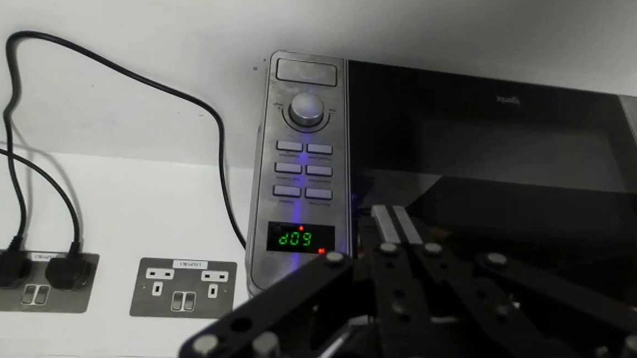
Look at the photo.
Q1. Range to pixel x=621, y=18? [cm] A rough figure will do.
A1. Roughly 36 cm.

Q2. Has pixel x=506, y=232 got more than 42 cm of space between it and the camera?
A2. No.

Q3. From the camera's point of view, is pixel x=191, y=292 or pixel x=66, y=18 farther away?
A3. Pixel x=191, y=292.

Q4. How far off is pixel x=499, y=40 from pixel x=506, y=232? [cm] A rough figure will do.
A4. Roughly 19 cm.

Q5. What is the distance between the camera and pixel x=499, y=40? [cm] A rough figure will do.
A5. Roughly 38 cm.

